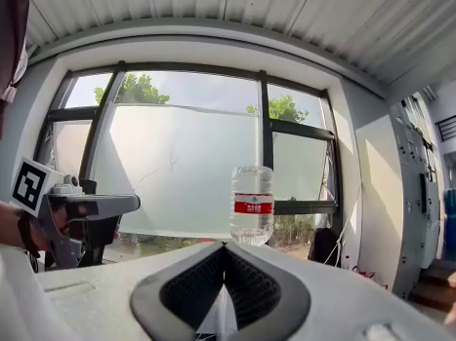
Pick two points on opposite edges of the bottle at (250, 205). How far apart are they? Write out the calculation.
Real span: about 21.1 cm
Endpoints: (231, 205), (272, 206)
Span in the image = sqrt((272 - 231)^2 + (206 - 205)^2) = 41 px
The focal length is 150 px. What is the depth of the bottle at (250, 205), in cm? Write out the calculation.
Depth = focal length * real span / span in the image = 150 * 21.1 / 41 = 77.2 cm
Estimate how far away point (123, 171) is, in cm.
120.3
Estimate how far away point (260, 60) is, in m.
1.362
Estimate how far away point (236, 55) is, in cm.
131.2
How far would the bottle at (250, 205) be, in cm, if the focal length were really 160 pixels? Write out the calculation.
Depth = focal length * real span / span in the image = 160 * 21.1 / 41 = 82.3 cm
